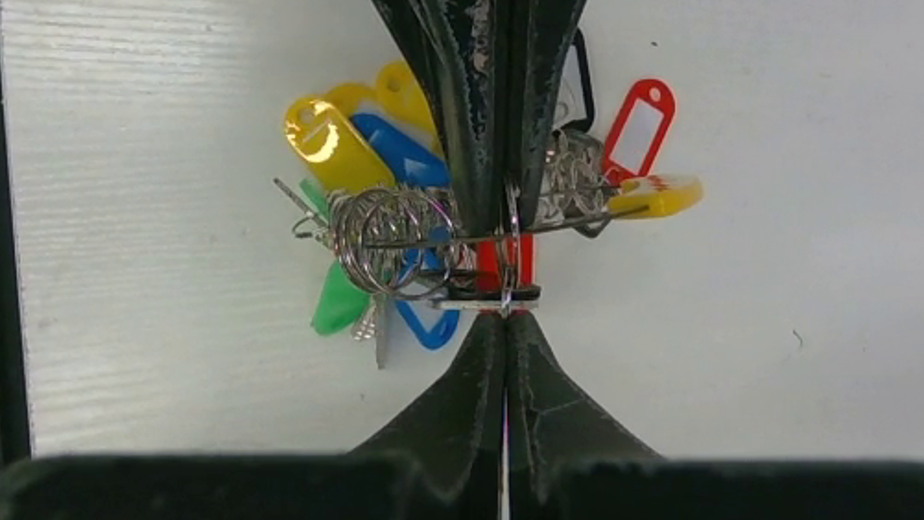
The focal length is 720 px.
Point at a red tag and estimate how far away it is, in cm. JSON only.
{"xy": [650, 104], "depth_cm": 30.0}
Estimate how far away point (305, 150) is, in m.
0.250
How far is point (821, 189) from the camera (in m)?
0.334
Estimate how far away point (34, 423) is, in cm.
22.8
